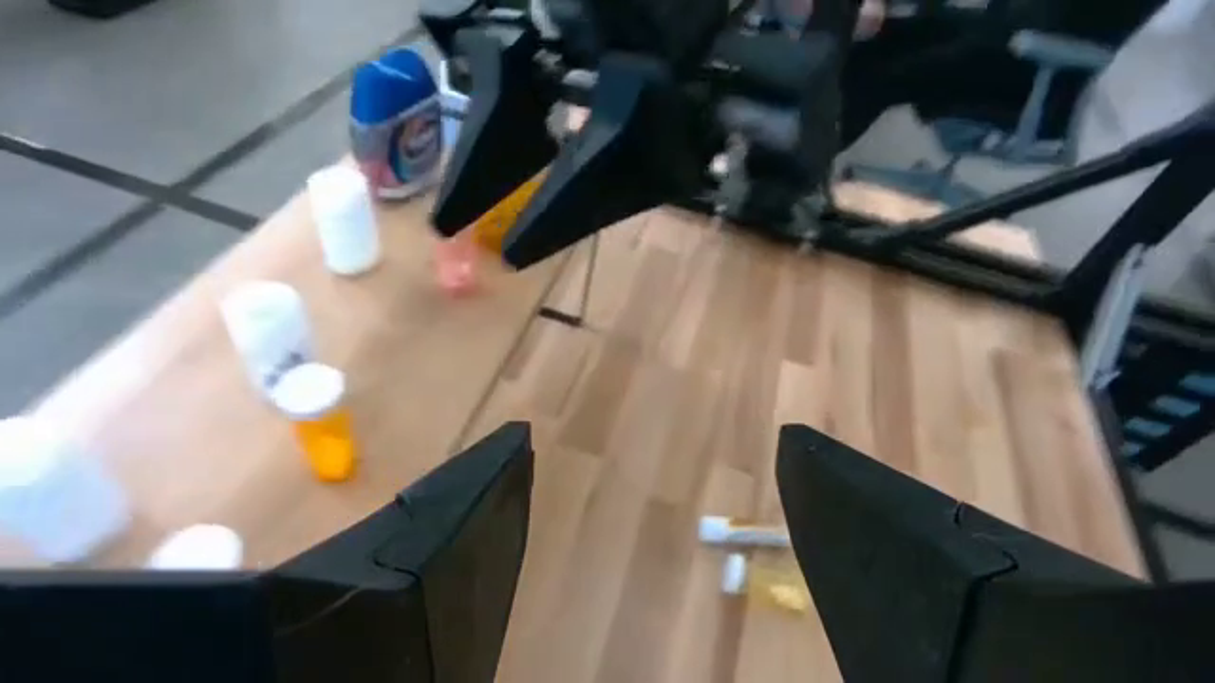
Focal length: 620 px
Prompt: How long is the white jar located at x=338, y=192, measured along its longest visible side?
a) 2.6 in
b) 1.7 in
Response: a

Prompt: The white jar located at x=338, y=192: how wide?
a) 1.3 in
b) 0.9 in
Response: a

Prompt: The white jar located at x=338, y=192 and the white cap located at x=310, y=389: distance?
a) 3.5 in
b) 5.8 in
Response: b

